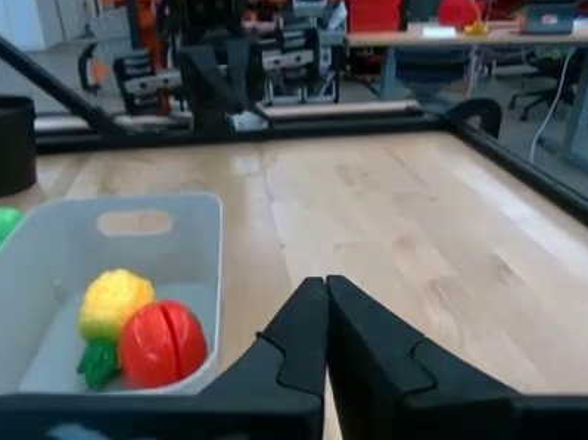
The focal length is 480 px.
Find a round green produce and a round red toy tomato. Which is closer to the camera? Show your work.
Round green produce: pixel (0, 220), depth ≈ 40.5 cm
Round red toy tomato: pixel (164, 349), depth ≈ 26.5 cm
Depths: 26.5 < 40.5
Closer to the camera: round red toy tomato
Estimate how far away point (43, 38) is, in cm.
490.7
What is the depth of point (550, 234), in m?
0.45
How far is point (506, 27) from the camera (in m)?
2.64
